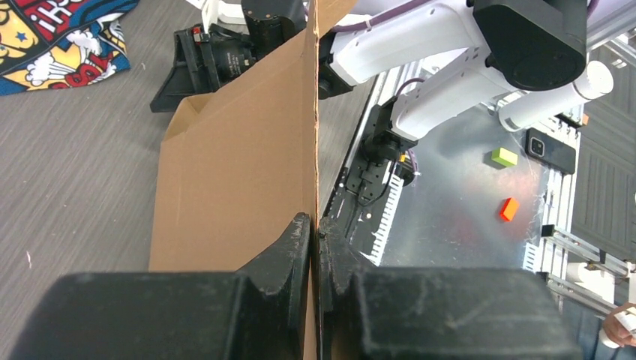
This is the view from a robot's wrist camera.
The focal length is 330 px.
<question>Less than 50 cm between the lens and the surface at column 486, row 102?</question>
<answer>No.</answer>
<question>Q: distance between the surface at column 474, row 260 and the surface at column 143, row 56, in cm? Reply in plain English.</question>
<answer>A string stretched from the surface at column 474, row 260 to the surface at column 143, row 56 would measure 75.2 cm.</answer>
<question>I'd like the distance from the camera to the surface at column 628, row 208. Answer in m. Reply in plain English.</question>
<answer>Seen from the camera, the surface at column 628, row 208 lies at a depth of 2.206 m.</answer>
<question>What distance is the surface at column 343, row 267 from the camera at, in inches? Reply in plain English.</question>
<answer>The camera is separated from the surface at column 343, row 267 by 3.3 in.</answer>
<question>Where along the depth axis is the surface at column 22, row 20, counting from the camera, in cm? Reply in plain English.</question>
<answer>The surface at column 22, row 20 appears at a camera distance of 49.0 cm.</answer>
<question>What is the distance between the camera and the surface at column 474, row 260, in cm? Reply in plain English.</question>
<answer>The surface at column 474, row 260 has a depth from the camera of 68.0 cm.</answer>
